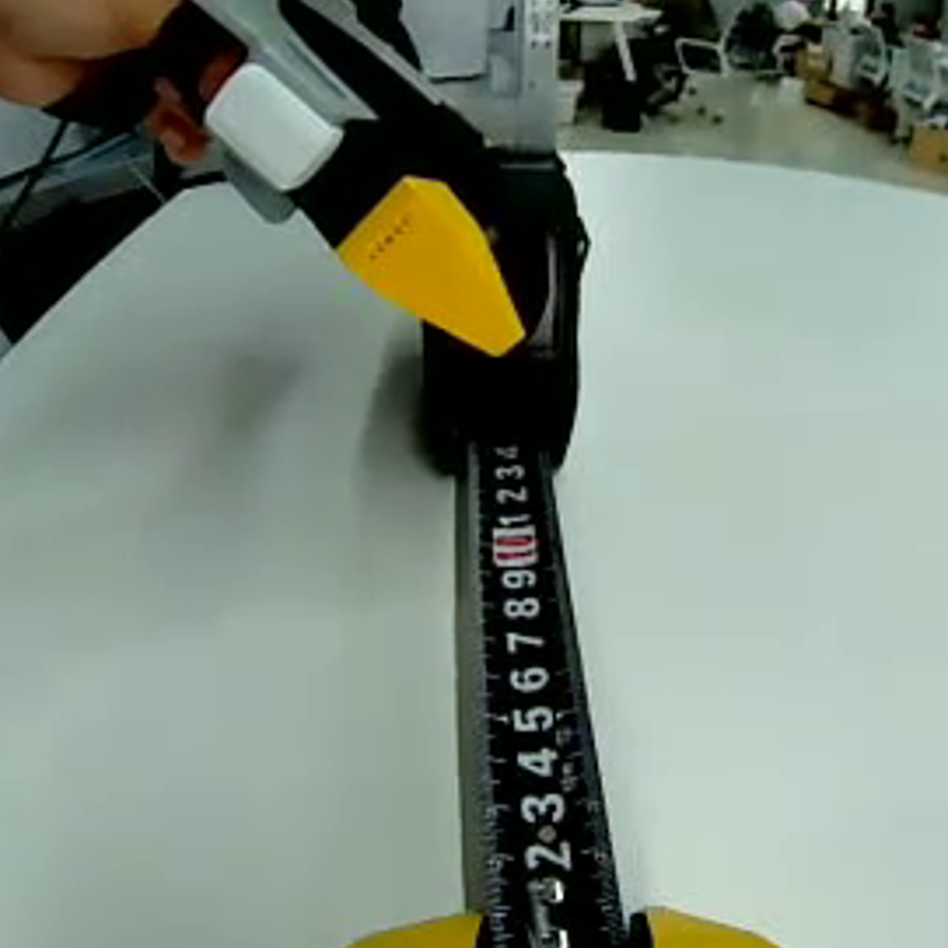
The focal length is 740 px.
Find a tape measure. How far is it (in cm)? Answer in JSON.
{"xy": [543, 872], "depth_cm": 11.5}
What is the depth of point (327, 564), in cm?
19.6
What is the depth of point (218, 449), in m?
0.234
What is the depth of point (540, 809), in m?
0.125
